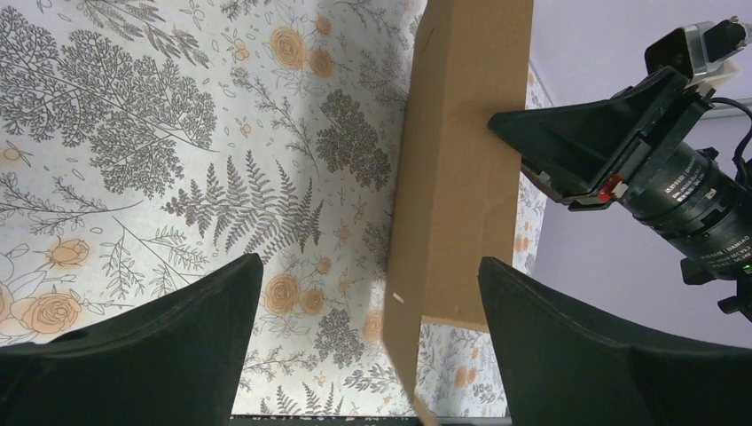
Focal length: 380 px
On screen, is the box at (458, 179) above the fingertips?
yes
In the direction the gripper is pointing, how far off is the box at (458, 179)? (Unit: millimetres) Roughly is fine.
118 mm
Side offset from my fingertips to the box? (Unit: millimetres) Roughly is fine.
right 61 mm
